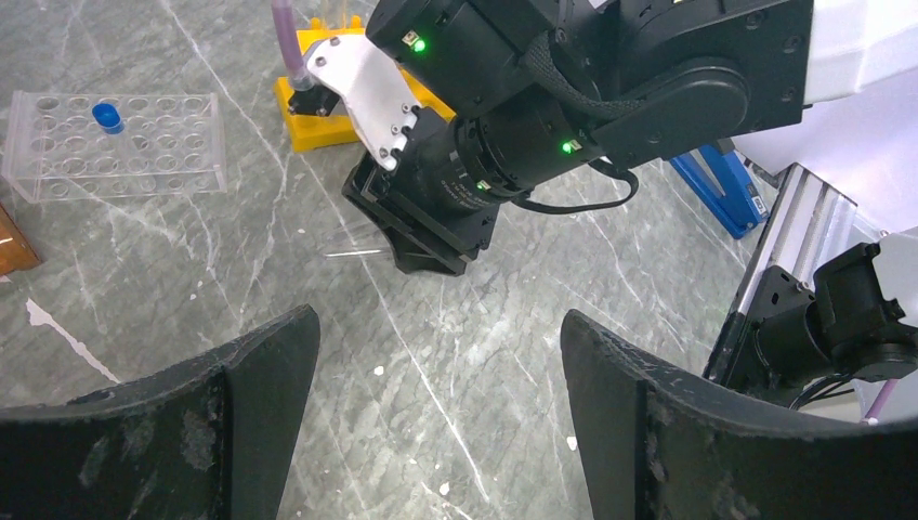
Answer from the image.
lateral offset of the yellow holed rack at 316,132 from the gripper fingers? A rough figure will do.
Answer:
12 cm to the left
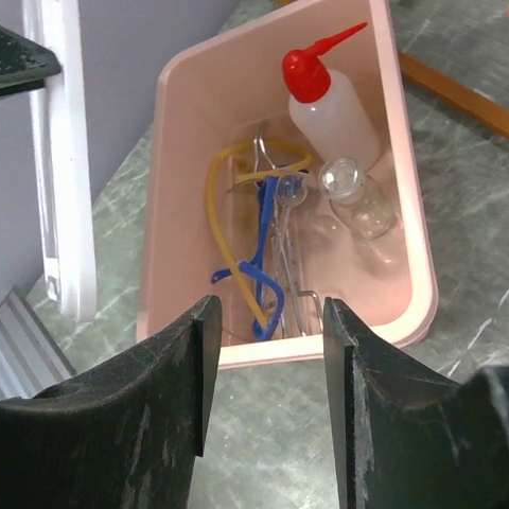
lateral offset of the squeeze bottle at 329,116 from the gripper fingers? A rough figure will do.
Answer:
4 cm to the right
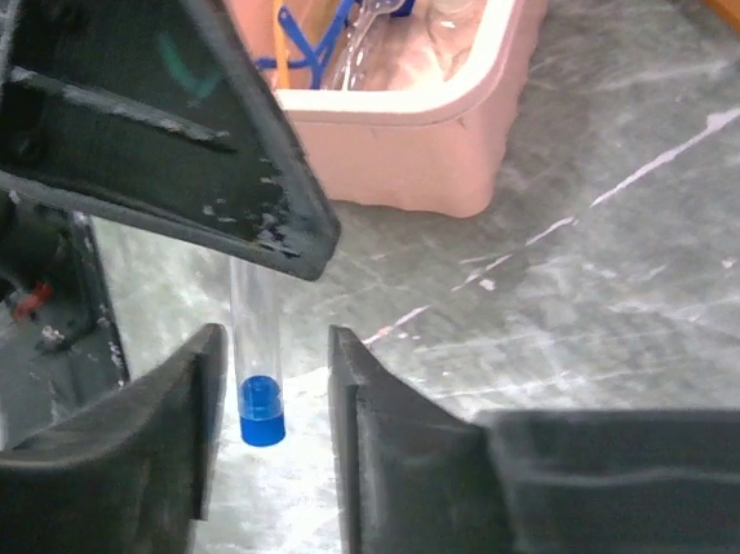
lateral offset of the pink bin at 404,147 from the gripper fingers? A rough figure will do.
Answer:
6 cm to the right
